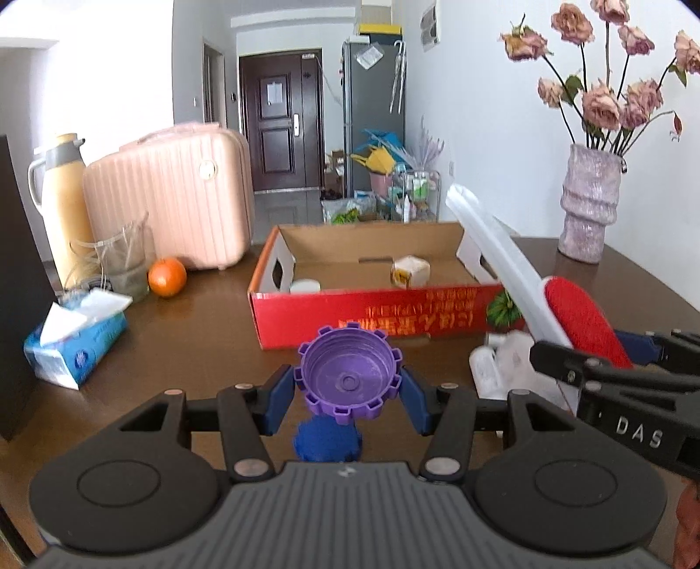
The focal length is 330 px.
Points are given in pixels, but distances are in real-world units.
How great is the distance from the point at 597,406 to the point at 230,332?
1.240ft

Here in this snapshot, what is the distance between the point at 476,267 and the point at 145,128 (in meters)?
2.83

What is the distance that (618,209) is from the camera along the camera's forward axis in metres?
0.62

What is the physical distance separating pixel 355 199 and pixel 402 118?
0.92 metres

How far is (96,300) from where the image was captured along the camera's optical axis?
1.107 feet

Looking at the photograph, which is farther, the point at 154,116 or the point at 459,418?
the point at 154,116

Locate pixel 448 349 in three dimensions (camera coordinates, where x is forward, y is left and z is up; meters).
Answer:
(0.349, -0.112, -0.064)

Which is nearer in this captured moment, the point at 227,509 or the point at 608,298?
the point at 227,509

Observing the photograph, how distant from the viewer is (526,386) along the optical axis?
0.772 ft

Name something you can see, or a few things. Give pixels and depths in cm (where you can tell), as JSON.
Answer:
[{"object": "purple toothed cap", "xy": [349, 379], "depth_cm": 15.9}, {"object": "small pale carton", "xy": [410, 272], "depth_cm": 45.0}, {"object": "darker blue cap", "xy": [327, 440], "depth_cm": 23.3}, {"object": "white jar", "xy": [305, 286]}]

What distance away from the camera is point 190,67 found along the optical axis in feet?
7.43

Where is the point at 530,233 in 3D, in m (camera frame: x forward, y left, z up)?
(1.102, -0.699, 0.222)

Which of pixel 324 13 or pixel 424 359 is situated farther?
pixel 324 13

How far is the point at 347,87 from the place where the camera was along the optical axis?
2.56 m

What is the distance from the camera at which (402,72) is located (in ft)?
8.13

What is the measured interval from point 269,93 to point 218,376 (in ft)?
15.57

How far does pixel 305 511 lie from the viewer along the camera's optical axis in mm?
47

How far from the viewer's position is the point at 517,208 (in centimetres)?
118.3
